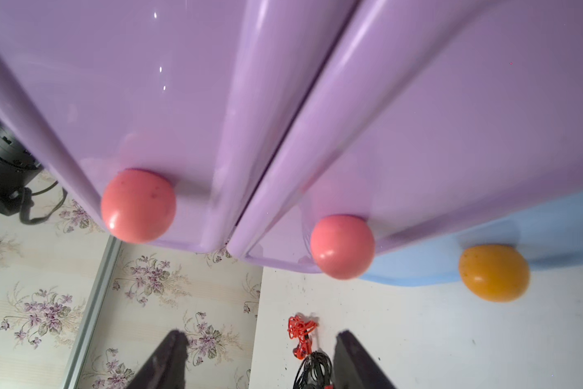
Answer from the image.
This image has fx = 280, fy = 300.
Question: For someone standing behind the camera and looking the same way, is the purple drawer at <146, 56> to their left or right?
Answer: left

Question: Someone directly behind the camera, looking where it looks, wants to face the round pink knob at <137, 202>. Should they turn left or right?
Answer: left

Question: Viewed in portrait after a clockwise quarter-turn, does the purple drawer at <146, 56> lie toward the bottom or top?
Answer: top

